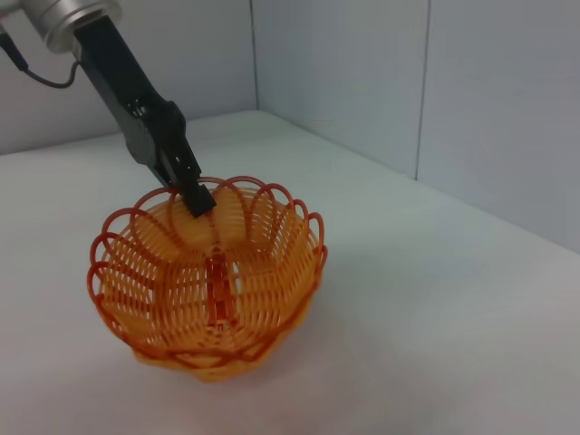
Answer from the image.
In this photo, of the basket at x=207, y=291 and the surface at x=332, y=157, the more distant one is the surface at x=332, y=157.
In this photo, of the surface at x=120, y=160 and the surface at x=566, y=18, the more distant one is the surface at x=120, y=160.
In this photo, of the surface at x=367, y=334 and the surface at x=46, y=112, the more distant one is the surface at x=46, y=112.
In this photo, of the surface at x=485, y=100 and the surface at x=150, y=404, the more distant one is the surface at x=485, y=100.
